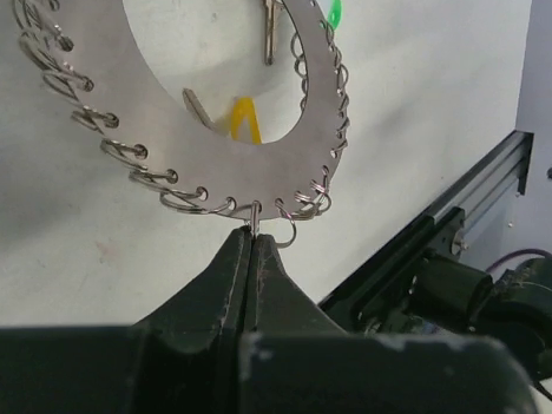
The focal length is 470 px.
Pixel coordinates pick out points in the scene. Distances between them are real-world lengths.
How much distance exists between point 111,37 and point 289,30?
127mm

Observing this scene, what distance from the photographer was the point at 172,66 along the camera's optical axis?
0.641ft

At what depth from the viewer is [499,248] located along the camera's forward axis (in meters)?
0.666

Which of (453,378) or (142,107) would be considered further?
(142,107)

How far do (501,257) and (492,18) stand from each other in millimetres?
392

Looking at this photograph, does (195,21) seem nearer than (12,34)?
No

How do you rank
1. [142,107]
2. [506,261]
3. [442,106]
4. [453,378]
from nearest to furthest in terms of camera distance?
[453,378]
[142,107]
[442,106]
[506,261]

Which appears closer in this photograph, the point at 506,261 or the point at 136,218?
the point at 136,218

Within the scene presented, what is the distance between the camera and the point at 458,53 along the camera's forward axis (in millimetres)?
393

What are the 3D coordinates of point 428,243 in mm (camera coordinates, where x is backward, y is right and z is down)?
(-435, 142, 34)

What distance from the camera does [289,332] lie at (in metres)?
0.075

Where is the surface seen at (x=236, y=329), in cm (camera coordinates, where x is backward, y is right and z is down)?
(-7.7, -0.7, 2.0)

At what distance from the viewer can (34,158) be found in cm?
16.5

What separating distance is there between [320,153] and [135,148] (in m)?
0.082

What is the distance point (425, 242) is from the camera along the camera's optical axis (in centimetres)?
43.5

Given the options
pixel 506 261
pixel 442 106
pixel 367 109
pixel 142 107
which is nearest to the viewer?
pixel 142 107

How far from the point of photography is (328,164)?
19.2 cm

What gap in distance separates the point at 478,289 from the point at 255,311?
35.8 cm

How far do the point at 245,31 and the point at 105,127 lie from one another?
4.52 inches

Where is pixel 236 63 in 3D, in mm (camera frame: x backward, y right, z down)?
(-220, -19, -69)

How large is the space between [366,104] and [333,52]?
4.25 inches

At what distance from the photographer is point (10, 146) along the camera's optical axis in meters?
0.158

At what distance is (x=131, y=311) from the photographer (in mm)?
218
